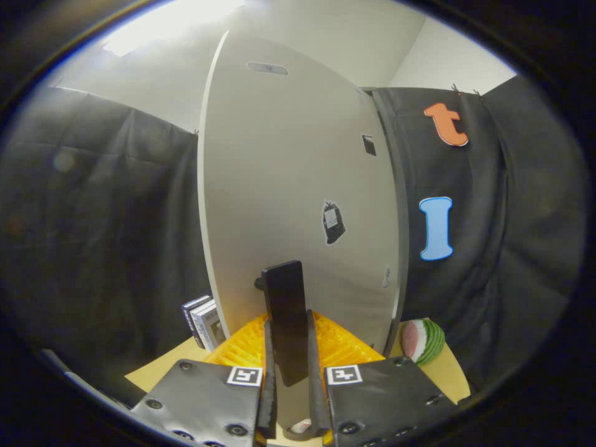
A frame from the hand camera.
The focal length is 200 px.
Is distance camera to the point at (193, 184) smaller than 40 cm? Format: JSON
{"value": false}
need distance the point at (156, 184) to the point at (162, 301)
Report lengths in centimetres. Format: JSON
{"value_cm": 68}
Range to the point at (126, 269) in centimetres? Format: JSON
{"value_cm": 66}
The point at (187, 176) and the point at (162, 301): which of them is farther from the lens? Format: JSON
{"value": "point at (187, 176)"}
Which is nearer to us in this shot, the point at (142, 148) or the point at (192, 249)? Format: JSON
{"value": "point at (142, 148)"}
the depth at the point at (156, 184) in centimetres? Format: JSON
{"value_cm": 84}
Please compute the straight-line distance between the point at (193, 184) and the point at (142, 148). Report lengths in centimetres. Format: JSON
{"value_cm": 40}
